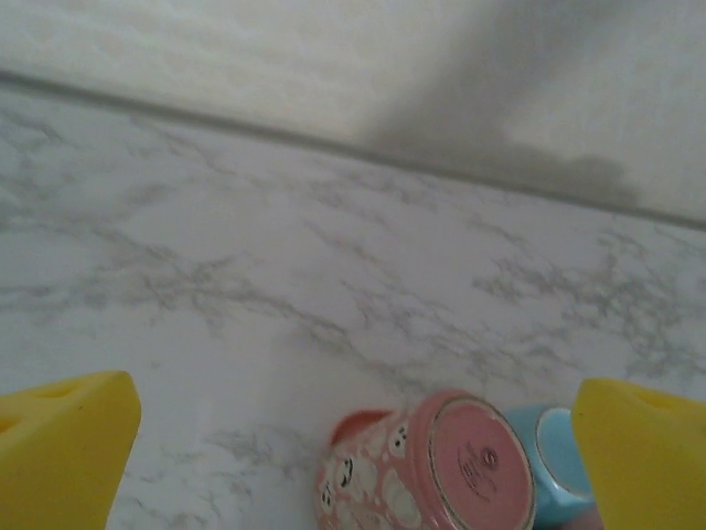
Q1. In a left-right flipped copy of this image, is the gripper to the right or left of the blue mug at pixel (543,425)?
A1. Right

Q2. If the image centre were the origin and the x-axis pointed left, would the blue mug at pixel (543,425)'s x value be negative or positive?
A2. Negative

